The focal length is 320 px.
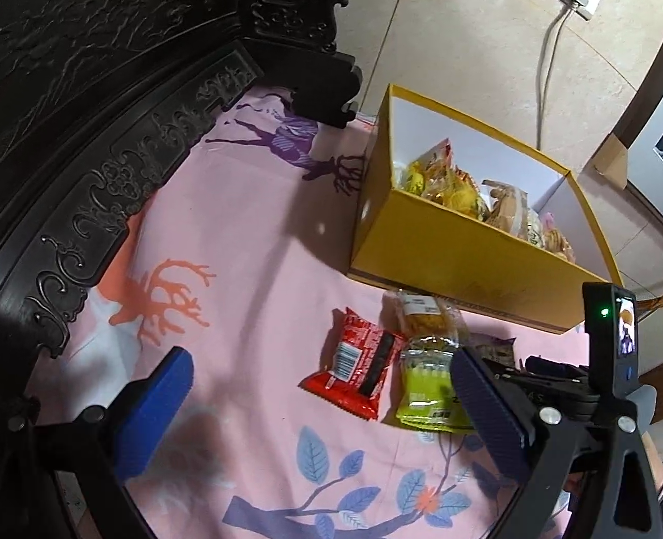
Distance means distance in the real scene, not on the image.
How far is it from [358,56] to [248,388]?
509mm

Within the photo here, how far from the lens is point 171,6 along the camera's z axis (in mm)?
196

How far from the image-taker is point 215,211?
321 mm

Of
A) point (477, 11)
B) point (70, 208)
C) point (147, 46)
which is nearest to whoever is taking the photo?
point (70, 208)

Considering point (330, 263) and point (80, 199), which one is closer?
point (80, 199)

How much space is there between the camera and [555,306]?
0.299 meters

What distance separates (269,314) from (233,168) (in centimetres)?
19.7

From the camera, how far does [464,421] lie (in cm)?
24.5

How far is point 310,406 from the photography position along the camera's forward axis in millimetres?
241

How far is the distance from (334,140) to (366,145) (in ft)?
0.182

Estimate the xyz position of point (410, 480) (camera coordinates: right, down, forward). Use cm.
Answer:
(6.8, 17.9, 22.1)

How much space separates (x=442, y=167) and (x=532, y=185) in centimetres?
19.8

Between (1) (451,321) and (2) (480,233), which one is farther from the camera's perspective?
(1) (451,321)

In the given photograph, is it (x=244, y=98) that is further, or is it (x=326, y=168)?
(x=244, y=98)

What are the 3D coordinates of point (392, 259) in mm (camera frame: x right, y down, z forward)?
(55, -9, 284)

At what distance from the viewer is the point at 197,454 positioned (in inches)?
7.38

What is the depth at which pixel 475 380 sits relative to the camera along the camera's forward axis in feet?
0.305

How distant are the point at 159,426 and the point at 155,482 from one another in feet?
0.536

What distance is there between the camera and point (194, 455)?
0.186 m

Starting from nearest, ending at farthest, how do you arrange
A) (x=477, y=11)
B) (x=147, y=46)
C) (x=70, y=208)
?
(x=70, y=208), (x=147, y=46), (x=477, y=11)

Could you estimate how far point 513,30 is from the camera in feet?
1.099

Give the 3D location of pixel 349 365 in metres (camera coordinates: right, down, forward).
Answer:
(0.015, 0.076, 0.245)

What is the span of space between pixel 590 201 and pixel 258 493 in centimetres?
80.6
